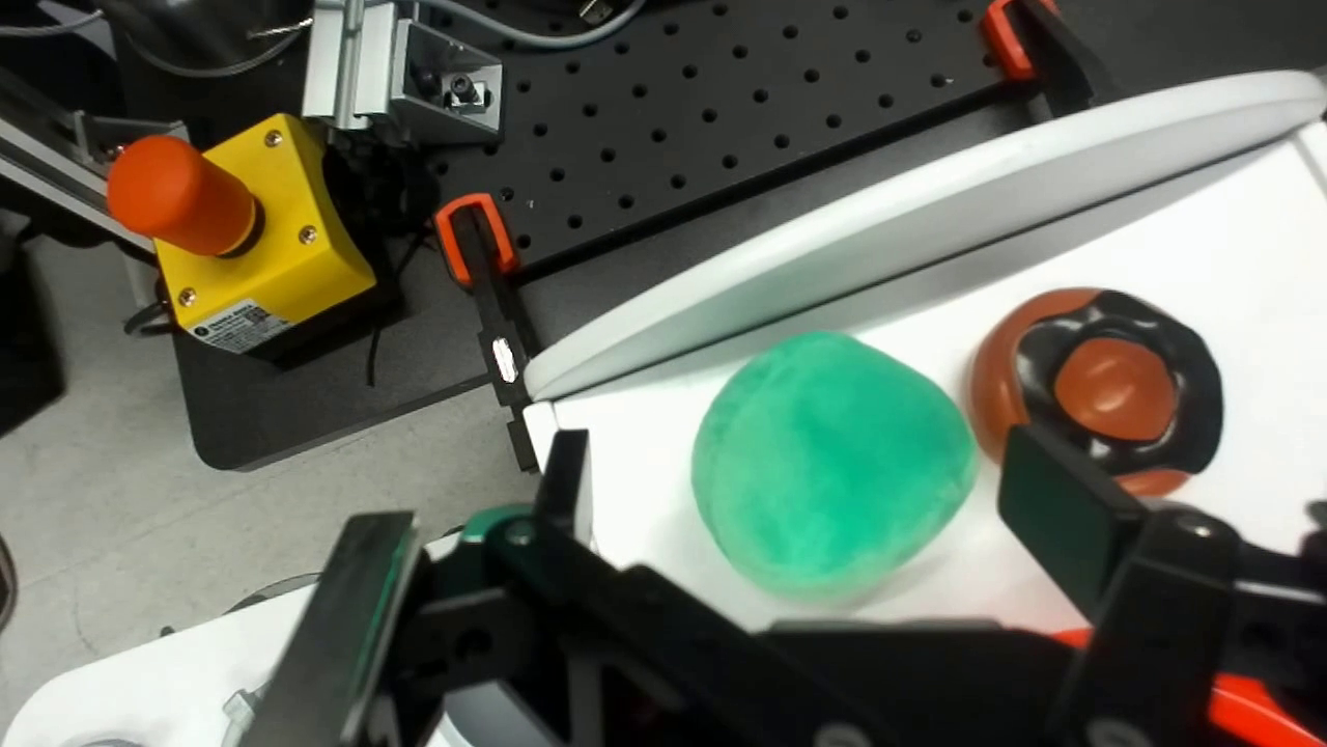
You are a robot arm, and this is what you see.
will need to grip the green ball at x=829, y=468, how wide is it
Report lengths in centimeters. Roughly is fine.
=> 6
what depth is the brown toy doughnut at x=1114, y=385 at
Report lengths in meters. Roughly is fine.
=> 0.20
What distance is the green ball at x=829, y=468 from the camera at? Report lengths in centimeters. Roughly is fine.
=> 16
